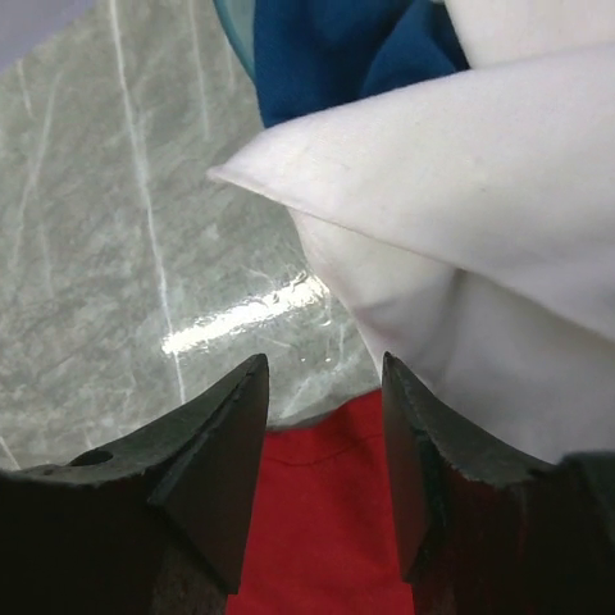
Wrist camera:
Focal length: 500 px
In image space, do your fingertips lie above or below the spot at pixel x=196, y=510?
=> above
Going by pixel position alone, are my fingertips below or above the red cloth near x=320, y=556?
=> above
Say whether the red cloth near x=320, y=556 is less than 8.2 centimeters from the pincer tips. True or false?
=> false
